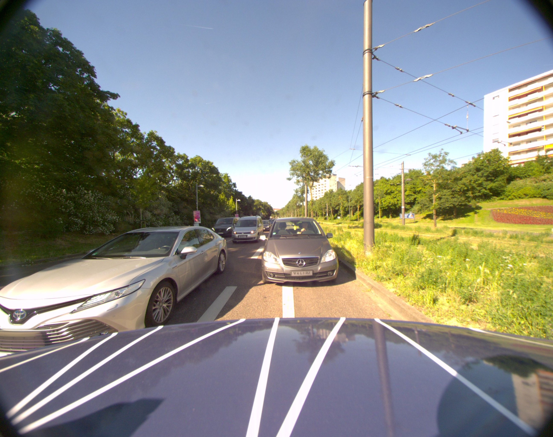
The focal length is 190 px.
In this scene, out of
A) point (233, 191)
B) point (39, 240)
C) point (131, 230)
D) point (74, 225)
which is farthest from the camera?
point (233, 191)

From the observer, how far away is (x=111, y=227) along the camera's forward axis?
1500 centimetres

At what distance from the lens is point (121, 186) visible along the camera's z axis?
19677mm

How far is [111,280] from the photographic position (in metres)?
2.69

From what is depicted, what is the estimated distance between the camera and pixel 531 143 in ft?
182

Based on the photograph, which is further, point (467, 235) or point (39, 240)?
point (467, 235)

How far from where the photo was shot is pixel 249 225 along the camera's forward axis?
15.6 m

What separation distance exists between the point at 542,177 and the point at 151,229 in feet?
197

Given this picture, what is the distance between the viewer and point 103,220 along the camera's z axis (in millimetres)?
15328

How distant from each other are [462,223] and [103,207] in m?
47.4

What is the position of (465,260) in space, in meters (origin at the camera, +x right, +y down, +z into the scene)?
(5.11, 1.08, 5.27)

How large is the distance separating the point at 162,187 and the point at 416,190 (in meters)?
52.7

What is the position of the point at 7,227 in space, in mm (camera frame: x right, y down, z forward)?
(-15375, 379, 11046)

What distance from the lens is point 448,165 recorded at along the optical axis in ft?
58.0

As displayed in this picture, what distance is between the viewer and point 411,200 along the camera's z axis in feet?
151

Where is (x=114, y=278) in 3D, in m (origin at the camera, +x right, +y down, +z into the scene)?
(-2.31, 0.82, 2.75)

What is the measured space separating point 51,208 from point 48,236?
80.7 inches

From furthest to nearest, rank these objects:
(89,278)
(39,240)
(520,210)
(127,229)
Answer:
(520,210), (127,229), (39,240), (89,278)

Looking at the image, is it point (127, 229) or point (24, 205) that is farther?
point (127, 229)

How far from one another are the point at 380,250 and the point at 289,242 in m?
3.47

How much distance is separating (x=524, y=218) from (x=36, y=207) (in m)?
51.7

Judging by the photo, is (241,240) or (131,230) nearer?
(241,240)

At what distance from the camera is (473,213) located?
3419 cm
